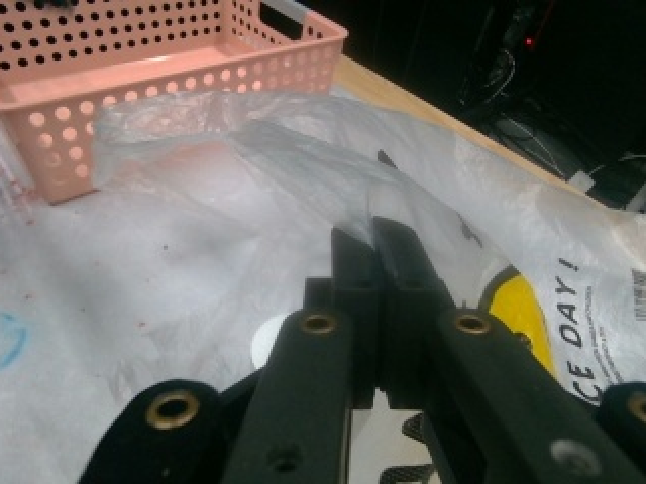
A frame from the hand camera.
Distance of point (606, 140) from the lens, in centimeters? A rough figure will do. 152cm
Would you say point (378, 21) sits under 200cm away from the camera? Yes
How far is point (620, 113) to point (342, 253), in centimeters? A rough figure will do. 175cm
